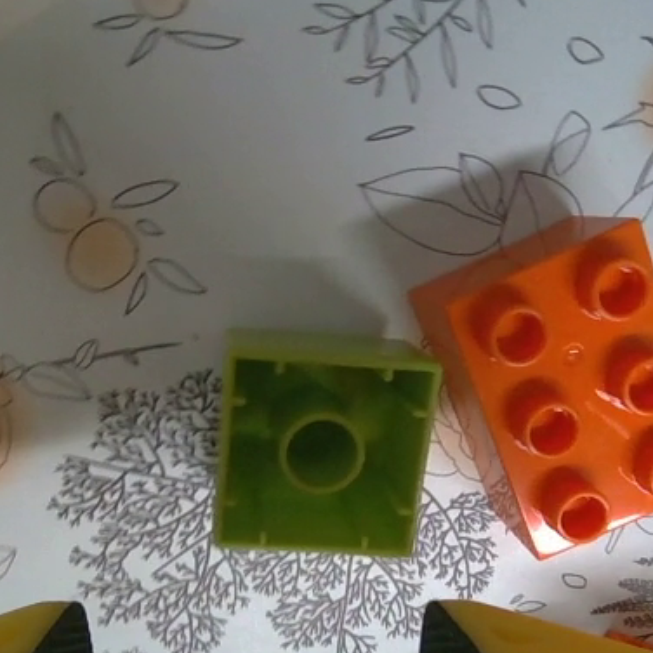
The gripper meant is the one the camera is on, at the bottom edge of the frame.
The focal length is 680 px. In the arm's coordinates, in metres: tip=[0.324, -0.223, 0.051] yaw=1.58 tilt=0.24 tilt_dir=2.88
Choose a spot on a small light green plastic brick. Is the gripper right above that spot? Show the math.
Small light green plastic brick: at (323, 445)
Spot straight below the gripper: (240, 524)
Gap right in the picture ≈ 0.013 m
Gap up in the picture ≈ 0.020 m
Picture right, in the arm's axes = (cos(yaw), sin(yaw)) = (cos(1.58), sin(1.58)) = (-0.009, 1.000)
Picture up, in the arm's axes = (-sin(yaw), cos(yaw)) = (-1.000, -0.009)
Move = gap right × picture right + gap up × picture up = 0.013 × (-0.009, 1.000) + 0.020 × (-1.000, -0.009) = (-0.020, 0.013) m
Target = tip + move = (0.324, -0.223) + (-0.020, 0.013) = (0.304, -0.210) m
Distance to move = √((-0.020)² + 0.013²) = 0.024 m
Lined up (within 0.02 m)? 0.024 ≥ 0.02, so no
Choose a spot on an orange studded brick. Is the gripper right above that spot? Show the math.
Orange studded brick: at (575, 403)
Spot straight below the gripper: (240, 524)
Gap right in the picture ≈ 0.052 m
Gap up in the picture ≈ 0.027 m
Picture right, in the arm's axes = (cos(yaw), sin(yaw)) = (cos(1.58), sin(1.58)) = (-0.009, 1.000)
Picture up, in the arm's axes = (-sin(yaw), cos(yaw)) = (-1.000, -0.009)
Move = gap right × picture right + gap up × picture up = 0.052 × (-0.009, 1.000) + 0.027 × (-1.000, -0.009) = (-0.027, 0.052) m
Target = tip + move = (0.324, -0.223) + (-0.027, 0.052) = (0.297, -0.171) m
Distance to move = √((-0.027)² + 0.052²) = 0.059 m
Lined up (within 0.02 m)? 0.059 ≥ 0.02, so no
